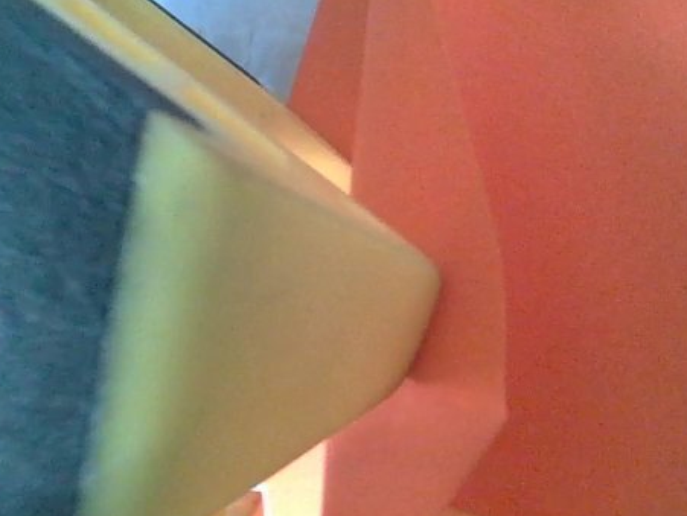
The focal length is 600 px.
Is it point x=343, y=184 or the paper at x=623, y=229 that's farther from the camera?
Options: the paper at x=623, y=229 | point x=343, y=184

point x=343, y=184

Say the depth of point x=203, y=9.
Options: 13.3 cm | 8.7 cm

13.3 cm

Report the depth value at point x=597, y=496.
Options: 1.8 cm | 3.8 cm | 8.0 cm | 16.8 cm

8.0 cm

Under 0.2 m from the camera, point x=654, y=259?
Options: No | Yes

Yes

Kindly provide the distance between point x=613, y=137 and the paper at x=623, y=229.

1.2 cm

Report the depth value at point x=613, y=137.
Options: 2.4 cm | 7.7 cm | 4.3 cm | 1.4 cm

7.7 cm

